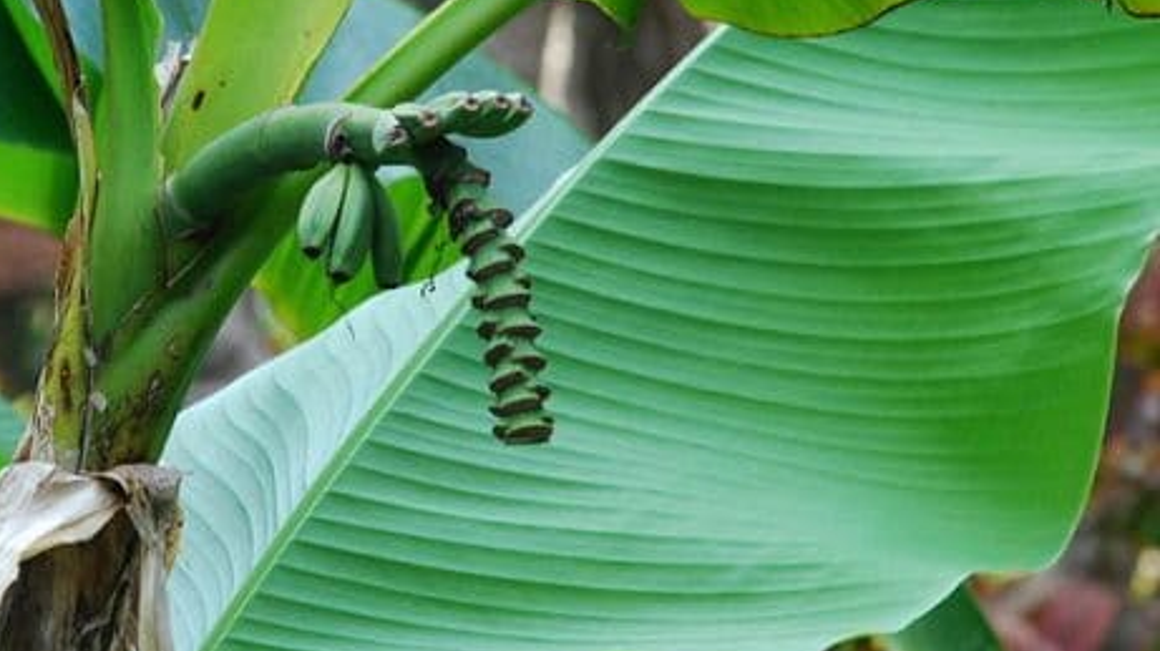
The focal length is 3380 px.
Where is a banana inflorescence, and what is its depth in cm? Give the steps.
Location: (469, 222)
Opposite edges: (353, 114), (552, 431)
Size in the image = √((552 − 353)² + (431 − 114)²) = 374 px
Real size ≈ 22.8 cm
Distance from the camera = focal length × real size ÷ size in the image = 3380 × 22.8 ÷ 374 = 206.1 cm
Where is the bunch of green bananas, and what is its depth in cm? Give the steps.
Location: (351, 224)
Opposite edges: (325, 172), (386, 287)
Size in the image = √((386 − 325)² + (287 − 172)²) = 130 px
Real size ≈ 8.0 cm
Distance from the camera = focal length × real size ÷ size in the image = 3380 × 8.0 ÷ 130 = 208.0 cm
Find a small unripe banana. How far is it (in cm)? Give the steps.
Location: (351, 224)
Opposite edges: (340, 285), (361, 167)
Size in the image = √((361 − 340)² + (285 − 167)²) = 120 px
Real size ≈ 7.3 cm
Distance from the camera = focal length × real size ÷ size in the image = 3380 × 7.3 ÷ 120 = 205.6 cm
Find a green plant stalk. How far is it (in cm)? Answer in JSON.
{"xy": [262, 222], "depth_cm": 230.4}
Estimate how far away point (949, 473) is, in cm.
286.5
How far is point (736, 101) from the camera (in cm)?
313.4
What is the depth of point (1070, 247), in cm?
288.8
